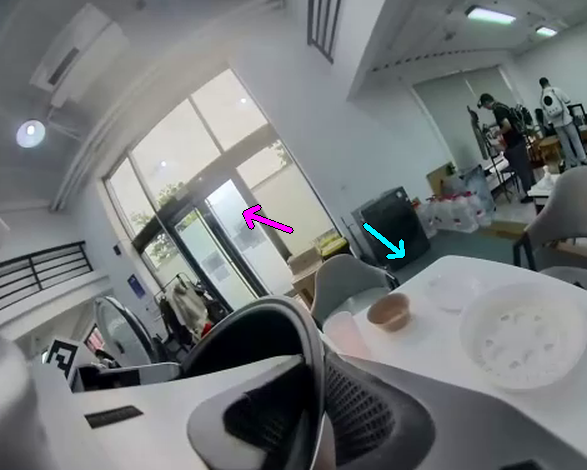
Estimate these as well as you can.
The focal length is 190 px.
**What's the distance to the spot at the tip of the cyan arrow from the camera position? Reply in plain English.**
About 2.31 m from the camera.

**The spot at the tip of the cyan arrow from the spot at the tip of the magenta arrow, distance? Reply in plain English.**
Roughly 2.92 m.

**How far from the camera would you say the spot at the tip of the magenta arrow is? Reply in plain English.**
I'd estimate 3.78 m.

